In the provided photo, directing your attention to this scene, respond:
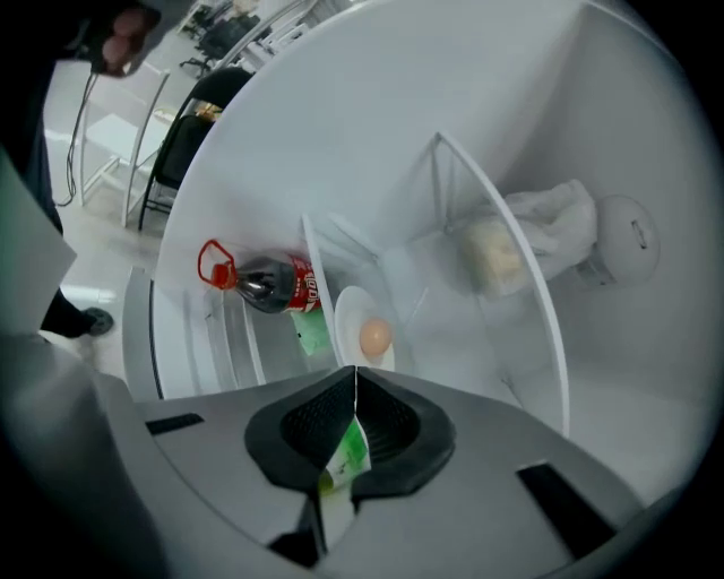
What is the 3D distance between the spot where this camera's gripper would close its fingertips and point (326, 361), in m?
0.385

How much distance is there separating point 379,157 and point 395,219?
150 mm

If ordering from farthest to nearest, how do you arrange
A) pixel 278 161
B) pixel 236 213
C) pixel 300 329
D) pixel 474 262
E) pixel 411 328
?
pixel 411 328 → pixel 300 329 → pixel 474 262 → pixel 236 213 → pixel 278 161

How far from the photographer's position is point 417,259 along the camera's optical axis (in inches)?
16.96

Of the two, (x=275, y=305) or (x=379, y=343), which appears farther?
(x=275, y=305)

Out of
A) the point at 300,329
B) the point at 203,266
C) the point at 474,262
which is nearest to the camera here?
the point at 203,266

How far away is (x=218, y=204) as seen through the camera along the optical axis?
0.154 m

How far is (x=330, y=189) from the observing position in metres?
0.201

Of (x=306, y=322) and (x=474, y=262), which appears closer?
(x=474, y=262)

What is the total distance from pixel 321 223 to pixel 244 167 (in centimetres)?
13.8

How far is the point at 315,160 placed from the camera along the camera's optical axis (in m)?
0.154

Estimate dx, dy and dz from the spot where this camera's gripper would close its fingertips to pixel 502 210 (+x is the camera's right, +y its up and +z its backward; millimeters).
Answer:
(127, 117, -9)

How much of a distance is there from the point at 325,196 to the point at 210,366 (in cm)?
38.8

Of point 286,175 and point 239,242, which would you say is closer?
point 286,175

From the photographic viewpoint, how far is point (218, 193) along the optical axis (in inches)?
5.62

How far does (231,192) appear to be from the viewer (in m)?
0.149

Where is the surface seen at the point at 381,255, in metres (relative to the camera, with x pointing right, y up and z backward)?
(0.051, 0.083, -0.453)

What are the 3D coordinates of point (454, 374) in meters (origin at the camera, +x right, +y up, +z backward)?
(0.226, -0.220, -0.366)

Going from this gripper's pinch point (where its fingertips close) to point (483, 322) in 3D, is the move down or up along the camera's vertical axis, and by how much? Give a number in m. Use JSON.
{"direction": "down", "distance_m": 0.035}

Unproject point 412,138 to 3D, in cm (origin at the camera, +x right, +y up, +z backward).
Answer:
(5.6, 16.7, -15.4)

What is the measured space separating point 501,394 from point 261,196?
55.8 cm

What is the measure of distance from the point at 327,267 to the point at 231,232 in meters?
0.241

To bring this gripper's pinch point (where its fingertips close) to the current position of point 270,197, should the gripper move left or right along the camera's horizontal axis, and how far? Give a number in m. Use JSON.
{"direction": "left", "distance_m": 0.104}

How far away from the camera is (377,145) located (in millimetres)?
156

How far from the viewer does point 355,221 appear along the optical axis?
28.2 cm

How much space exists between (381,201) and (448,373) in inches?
16.26

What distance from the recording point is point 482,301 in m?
0.359
